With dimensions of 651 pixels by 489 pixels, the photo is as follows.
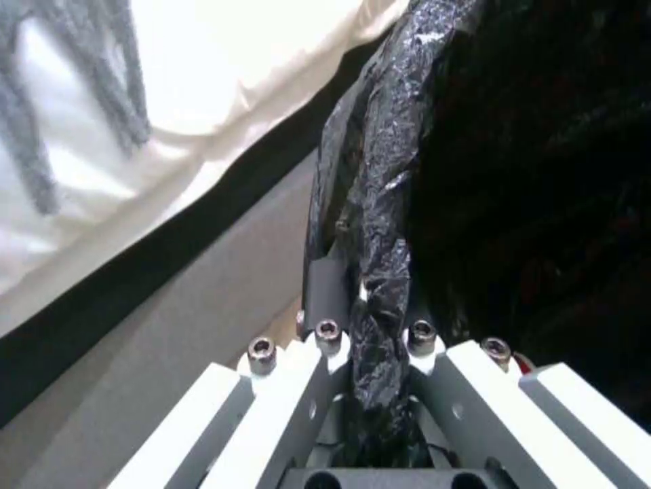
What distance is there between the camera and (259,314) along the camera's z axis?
1.837ft

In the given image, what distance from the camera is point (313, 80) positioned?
18.73 inches

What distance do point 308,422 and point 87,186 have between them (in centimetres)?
26.0

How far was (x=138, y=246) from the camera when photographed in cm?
35.5

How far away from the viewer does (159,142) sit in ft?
0.944

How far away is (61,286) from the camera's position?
286mm

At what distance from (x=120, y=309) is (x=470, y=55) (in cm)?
38.6

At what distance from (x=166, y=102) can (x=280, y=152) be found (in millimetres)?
229

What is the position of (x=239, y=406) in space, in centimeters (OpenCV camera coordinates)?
(-2.2, 3.0, 8.3)

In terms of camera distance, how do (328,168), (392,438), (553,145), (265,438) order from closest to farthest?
1. (265,438)
2. (392,438)
3. (328,168)
4. (553,145)

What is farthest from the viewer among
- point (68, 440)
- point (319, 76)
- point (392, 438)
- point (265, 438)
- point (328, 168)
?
point (319, 76)

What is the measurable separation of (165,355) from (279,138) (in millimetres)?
274

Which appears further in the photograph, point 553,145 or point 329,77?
point 329,77

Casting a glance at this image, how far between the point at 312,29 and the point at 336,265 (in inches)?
14.82

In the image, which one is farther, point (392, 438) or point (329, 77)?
point (329, 77)

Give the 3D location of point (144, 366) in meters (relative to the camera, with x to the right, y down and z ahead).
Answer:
(-0.235, 0.114, 0.425)

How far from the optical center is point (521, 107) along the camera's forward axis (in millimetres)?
168

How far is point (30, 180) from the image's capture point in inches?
8.75

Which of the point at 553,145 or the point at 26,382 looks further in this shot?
the point at 26,382

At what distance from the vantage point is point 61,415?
0.368 metres

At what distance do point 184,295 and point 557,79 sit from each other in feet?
1.371

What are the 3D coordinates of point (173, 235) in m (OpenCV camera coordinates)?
(-0.180, -0.011, 0.389)

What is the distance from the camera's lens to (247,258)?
50.1cm
